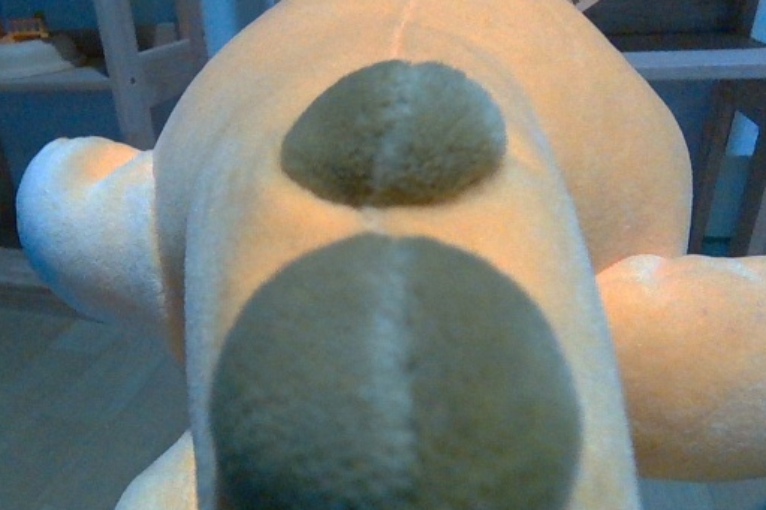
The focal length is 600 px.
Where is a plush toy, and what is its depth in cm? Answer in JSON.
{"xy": [341, 156], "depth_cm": 6.4}
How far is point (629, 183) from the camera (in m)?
0.108
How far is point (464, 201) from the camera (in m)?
0.065
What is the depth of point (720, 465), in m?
0.093
